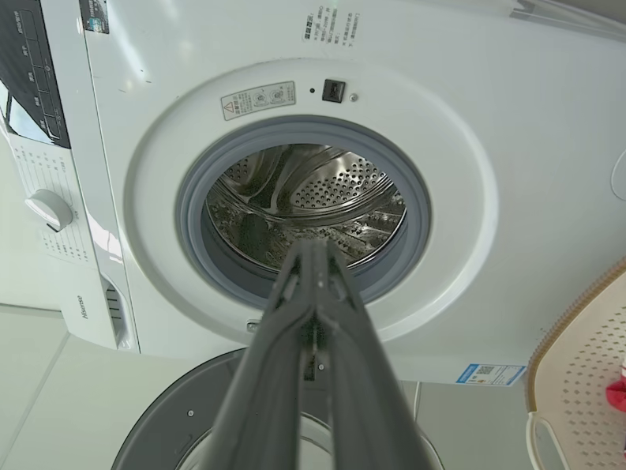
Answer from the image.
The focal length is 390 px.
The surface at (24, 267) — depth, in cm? The surface at (24, 267) sits about 131 centimeters away.
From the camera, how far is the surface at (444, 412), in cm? Approximately 110 centimeters.
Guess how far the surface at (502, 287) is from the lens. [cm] That's 58 centimeters.
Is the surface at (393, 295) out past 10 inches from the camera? yes
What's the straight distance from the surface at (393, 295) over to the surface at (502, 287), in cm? Straight line: 16 centimeters.
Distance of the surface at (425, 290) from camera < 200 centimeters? yes
